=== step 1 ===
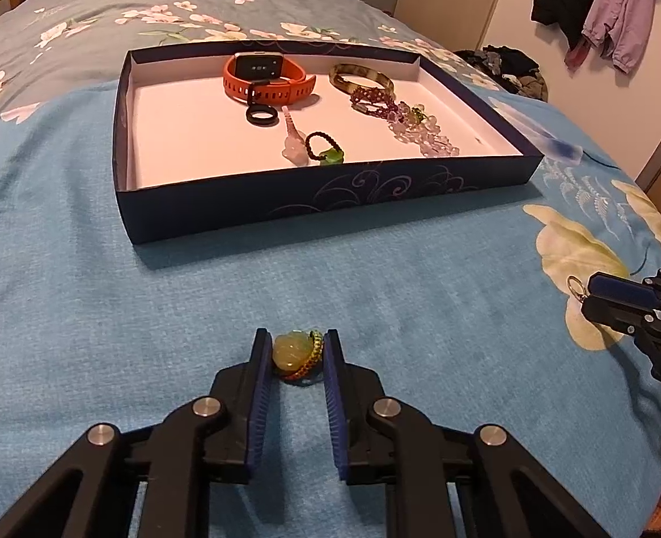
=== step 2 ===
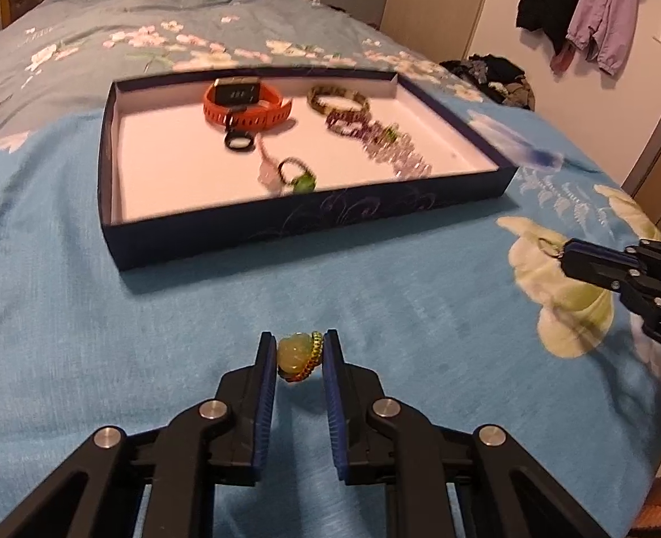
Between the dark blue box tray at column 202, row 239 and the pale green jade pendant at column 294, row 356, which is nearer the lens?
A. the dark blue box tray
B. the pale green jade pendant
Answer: B.
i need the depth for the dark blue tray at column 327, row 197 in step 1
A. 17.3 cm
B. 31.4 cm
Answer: A.
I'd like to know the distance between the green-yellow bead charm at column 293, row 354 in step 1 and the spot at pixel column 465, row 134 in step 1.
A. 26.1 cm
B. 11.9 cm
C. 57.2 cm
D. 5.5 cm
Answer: A.
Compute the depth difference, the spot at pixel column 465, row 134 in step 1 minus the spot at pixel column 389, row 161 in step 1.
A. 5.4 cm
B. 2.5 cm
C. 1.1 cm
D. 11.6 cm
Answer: D.
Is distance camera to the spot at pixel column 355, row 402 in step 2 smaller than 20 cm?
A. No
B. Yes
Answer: B.
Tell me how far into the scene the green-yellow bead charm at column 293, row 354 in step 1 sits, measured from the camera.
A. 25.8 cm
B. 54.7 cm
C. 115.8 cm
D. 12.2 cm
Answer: D.
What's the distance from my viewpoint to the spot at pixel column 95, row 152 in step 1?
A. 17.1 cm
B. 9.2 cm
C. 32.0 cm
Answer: A.
